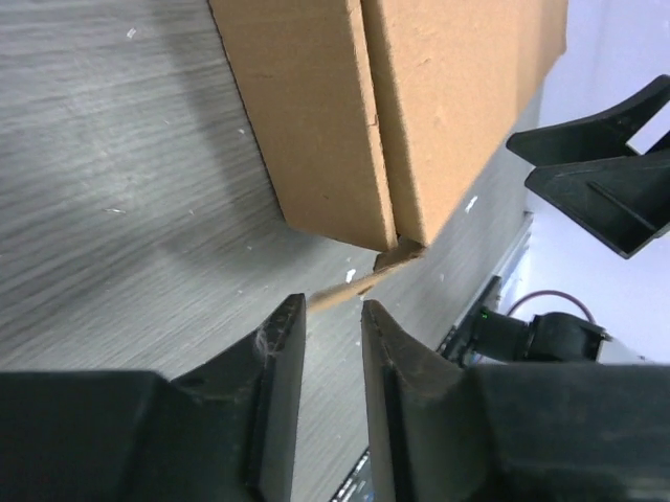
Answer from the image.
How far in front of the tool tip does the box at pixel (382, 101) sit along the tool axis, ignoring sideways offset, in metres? 0.044
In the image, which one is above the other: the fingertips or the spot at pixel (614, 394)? the fingertips
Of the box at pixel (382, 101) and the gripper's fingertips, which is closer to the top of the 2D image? the box at pixel (382, 101)
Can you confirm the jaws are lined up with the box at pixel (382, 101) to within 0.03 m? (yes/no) no
